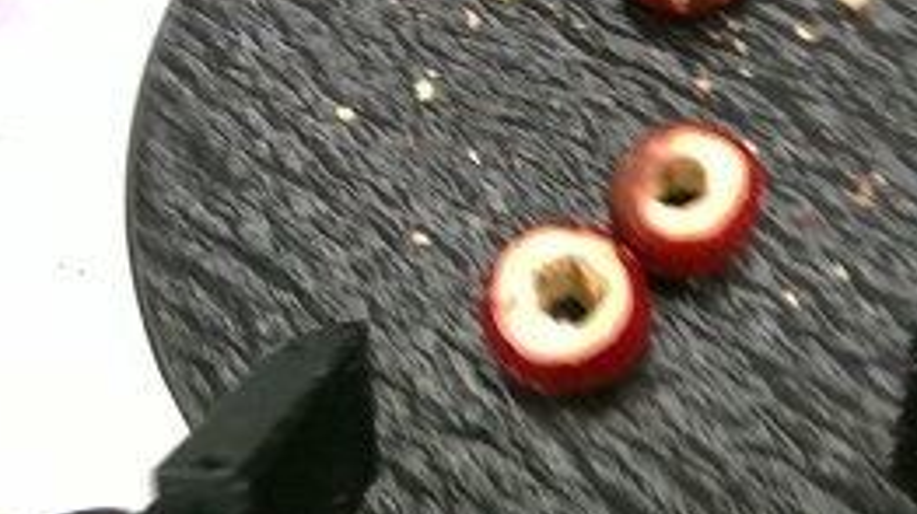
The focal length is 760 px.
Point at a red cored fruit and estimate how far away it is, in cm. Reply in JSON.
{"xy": [568, 305], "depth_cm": 13.6}
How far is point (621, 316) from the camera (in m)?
0.13
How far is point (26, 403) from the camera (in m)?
0.17
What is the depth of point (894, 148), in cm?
15.2
